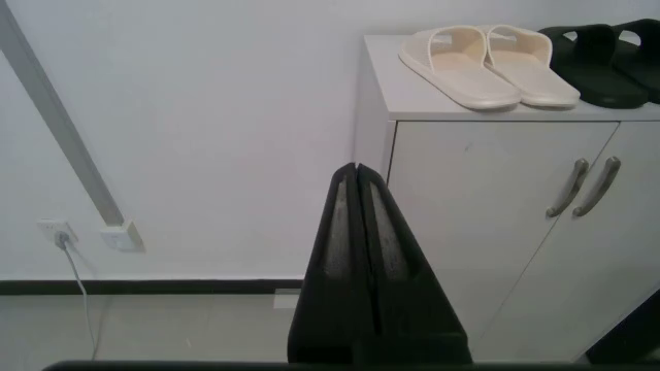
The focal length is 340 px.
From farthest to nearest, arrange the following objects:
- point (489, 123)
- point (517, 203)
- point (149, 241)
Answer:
point (149, 241) > point (517, 203) > point (489, 123)

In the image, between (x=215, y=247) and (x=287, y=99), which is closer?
(x=287, y=99)

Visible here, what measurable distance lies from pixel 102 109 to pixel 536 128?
606mm

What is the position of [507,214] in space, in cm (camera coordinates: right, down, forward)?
(20.6, 2.9, 38.4)

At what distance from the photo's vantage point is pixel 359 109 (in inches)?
20.28

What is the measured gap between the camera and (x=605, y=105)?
12.19 inches

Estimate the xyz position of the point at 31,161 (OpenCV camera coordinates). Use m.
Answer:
(-0.530, -0.051, 0.592)

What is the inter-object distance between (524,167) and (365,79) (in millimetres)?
215

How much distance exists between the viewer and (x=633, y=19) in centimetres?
49.4

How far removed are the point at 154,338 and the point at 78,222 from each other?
0.314 m

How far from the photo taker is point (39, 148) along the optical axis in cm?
57.7

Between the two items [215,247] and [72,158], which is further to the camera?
[215,247]

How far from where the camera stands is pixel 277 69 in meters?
0.508

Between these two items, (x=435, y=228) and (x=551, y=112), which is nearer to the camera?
(x=551, y=112)

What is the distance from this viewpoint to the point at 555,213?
14.86 inches

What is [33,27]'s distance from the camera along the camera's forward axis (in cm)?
46.2

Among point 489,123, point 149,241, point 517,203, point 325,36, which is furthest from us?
point 149,241

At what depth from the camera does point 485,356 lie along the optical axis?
666 millimetres

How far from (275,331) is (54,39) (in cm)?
69.4

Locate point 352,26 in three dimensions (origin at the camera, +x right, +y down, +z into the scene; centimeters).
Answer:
(3.4, -23.3, 47.6)

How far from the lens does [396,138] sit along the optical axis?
30.4cm

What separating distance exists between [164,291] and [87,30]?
612 mm

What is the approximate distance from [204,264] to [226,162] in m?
0.313
